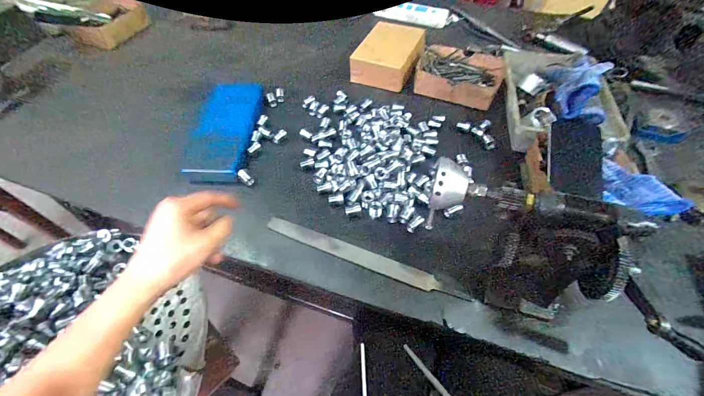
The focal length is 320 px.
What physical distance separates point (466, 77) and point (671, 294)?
19.66 inches

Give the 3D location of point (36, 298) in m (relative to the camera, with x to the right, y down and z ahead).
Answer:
(-0.389, 0.124, 0.392)

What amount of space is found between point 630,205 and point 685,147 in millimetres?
443

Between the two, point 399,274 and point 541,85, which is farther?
point 541,85

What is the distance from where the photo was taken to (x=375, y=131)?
582 millimetres

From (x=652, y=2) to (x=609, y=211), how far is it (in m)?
0.64

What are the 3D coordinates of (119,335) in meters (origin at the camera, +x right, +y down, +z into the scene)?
(-0.196, 0.116, 0.268)

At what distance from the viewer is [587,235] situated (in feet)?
1.43

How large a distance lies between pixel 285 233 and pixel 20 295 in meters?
0.33

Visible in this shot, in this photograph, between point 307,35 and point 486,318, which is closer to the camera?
point 486,318

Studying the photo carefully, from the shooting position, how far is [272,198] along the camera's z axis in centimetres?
51.7

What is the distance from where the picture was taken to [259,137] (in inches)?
22.97

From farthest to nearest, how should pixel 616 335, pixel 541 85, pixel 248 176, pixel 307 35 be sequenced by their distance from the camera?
pixel 307 35
pixel 541 85
pixel 248 176
pixel 616 335

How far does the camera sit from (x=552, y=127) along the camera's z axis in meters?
0.53

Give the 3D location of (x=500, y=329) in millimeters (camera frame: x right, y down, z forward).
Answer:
(187, 165, 400)

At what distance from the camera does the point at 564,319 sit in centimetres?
38.5

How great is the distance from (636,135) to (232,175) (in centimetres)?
74.6

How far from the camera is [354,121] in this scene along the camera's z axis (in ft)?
2.03

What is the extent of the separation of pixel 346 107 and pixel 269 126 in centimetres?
16.1

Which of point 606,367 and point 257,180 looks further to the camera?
point 257,180

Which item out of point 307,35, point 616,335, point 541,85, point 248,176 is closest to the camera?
point 616,335

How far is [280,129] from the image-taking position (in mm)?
597

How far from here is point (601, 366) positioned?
1.217 feet
